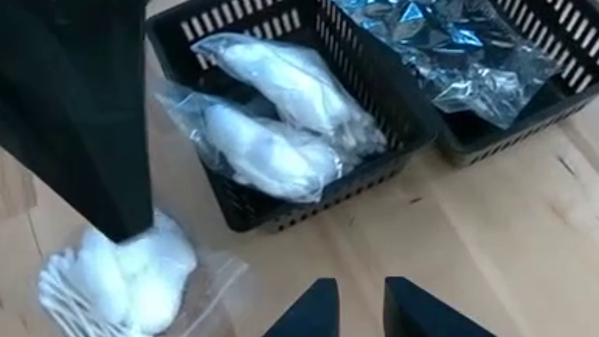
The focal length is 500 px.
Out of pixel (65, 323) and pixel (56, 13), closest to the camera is pixel (56, 13).
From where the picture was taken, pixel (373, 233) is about 28.4 cm away.
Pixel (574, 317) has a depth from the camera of 24.6 cm.
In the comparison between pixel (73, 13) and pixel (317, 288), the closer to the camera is pixel (317, 288).
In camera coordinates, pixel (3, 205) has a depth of 33.3 cm.
